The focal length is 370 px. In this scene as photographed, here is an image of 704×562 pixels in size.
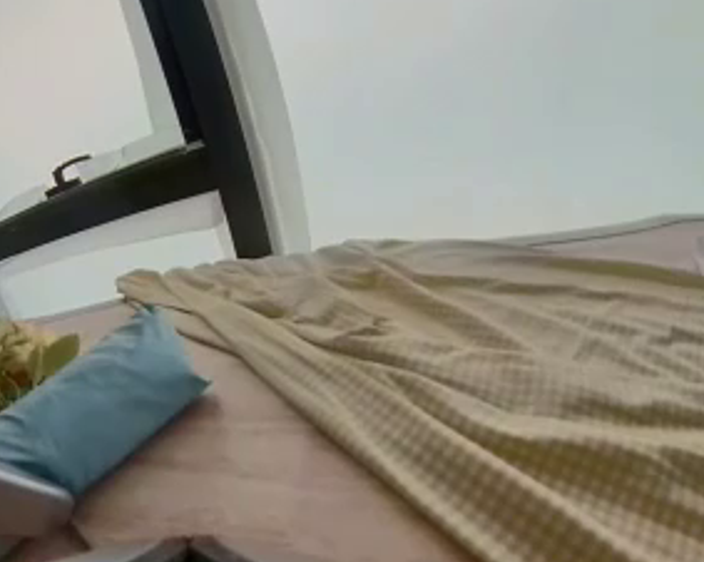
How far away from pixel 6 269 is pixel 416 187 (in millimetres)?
1107

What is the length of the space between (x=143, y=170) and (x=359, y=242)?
0.522 metres

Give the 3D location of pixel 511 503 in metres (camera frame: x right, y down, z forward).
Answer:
(0.068, 0.081, 0.140)

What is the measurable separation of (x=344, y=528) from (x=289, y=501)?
29 millimetres

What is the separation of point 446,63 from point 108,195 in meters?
0.748

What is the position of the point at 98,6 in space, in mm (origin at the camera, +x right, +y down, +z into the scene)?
(-475, -647, 631)

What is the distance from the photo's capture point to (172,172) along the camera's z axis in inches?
28.06

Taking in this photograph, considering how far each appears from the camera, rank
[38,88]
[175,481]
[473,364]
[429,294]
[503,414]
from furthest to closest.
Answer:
1. [38,88]
2. [429,294]
3. [473,364]
4. [503,414]
5. [175,481]

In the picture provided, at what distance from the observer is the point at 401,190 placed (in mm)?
815

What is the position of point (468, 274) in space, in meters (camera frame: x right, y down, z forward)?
(0.103, -0.007, 0.358)

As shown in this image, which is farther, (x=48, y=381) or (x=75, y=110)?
(x=75, y=110)

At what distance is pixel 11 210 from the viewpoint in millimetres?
748

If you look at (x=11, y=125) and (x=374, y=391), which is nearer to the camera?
(x=374, y=391)

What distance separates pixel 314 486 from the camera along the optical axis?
16.2cm

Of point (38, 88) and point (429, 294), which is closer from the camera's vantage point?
point (429, 294)

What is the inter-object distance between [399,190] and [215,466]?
719 millimetres

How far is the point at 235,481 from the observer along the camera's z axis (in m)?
0.163

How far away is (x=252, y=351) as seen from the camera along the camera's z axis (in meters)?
0.265

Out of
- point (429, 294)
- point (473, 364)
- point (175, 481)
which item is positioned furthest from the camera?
point (429, 294)

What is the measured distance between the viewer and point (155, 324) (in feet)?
0.643

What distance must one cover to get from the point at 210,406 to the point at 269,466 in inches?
2.77

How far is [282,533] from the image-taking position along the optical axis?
13.6 centimetres

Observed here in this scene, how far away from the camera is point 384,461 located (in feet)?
0.554
